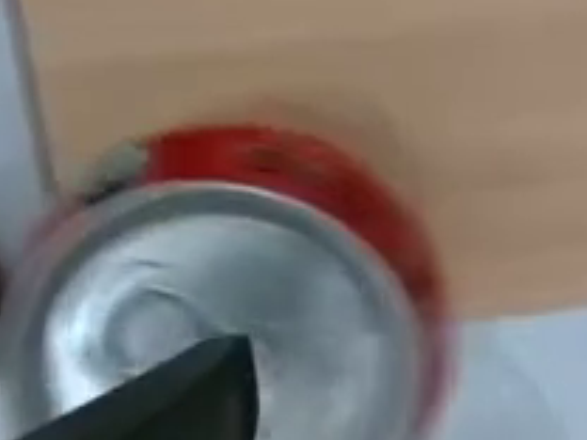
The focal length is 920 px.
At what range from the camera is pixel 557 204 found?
9.36 inches

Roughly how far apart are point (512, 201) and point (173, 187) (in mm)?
135

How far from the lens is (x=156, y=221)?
12.6 centimetres

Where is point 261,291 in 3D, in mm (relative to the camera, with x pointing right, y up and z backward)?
(-4, -10, -127)

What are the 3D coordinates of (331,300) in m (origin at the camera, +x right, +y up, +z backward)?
(0.006, -0.011, -0.126)

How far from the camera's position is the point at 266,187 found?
12.7 centimetres

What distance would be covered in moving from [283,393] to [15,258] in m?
0.190

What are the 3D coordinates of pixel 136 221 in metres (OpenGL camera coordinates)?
(-0.020, 0.000, -0.127)

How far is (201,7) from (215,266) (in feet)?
0.418

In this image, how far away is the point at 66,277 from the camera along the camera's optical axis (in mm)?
128

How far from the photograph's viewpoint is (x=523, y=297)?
0.243 meters

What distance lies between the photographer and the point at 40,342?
0.427 feet

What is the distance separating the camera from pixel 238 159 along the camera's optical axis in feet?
0.426

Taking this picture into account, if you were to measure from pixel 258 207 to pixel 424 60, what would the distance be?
12.3 centimetres

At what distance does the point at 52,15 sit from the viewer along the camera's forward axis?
9.58 inches

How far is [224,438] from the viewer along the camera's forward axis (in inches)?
3.87
